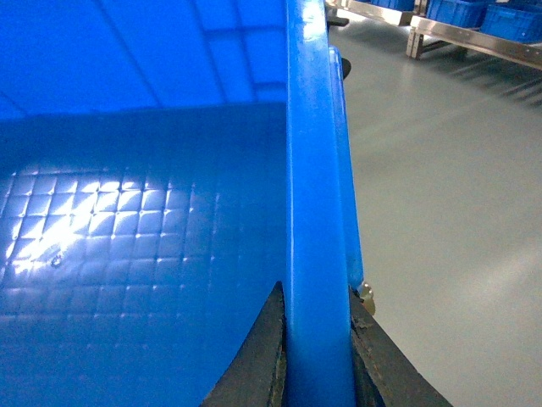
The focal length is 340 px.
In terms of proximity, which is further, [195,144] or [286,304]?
[195,144]

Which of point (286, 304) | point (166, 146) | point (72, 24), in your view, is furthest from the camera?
point (166, 146)

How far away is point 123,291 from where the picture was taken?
0.848ft

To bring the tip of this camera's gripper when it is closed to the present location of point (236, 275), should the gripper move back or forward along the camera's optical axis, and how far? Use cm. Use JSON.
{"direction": "forward", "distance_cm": 15.3}

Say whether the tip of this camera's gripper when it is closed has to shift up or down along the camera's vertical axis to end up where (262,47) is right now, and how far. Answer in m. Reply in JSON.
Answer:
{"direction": "up", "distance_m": 0.145}

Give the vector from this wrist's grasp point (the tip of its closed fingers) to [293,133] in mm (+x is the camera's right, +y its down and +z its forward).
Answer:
(-4, -46, 2)

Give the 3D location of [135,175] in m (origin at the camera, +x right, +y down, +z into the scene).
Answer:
(-0.126, -0.031, 0.306)

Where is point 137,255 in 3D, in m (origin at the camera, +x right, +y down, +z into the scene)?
(-0.111, 0.036, 0.271)

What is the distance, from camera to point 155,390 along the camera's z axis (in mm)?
226

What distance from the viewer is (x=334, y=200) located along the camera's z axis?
3.73 inches

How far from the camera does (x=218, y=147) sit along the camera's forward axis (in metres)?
0.304

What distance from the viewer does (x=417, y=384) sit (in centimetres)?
6.6

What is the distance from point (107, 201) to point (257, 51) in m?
0.180

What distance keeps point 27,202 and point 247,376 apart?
328mm

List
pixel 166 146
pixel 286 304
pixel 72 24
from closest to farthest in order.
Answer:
pixel 286 304
pixel 72 24
pixel 166 146

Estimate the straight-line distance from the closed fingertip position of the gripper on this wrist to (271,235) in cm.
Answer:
16.5

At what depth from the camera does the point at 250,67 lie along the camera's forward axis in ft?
0.899

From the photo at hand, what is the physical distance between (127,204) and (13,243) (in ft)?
0.326

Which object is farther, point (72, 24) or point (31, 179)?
point (31, 179)

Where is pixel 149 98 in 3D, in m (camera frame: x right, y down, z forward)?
(-0.117, -0.103, 0.312)

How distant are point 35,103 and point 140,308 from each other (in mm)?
231

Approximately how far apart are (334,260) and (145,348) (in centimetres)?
20.3

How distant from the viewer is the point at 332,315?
79 mm

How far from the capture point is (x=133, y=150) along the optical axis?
31.6cm

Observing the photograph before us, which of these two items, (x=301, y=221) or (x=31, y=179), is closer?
(x=301, y=221)

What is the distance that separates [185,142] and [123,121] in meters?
0.070

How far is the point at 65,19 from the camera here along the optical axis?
23.8cm
